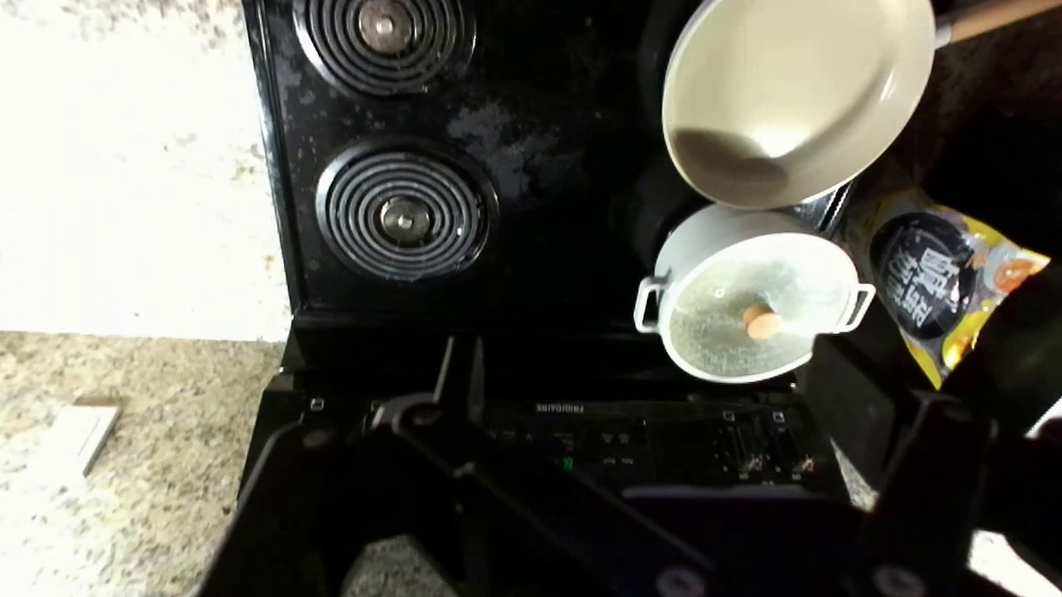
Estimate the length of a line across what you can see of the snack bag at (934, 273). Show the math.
True size ≈ 20.7 cm
Edges: (868, 216), (988, 320)
Apparent size = √((988 - 868)² + (320 - 216)²) = 159 px
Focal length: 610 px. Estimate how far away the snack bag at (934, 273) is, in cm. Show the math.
Depth = focal length · true size / apparent size = 610 · 20.7 / 159 = 79.4 cm
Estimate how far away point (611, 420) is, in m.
0.814
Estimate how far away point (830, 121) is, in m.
0.742
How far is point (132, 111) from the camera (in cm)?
73.4
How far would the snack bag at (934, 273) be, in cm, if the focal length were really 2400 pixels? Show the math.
Depth = focal length · true size / apparent size = 2400 · 20.7 / 159 = 312.5 cm
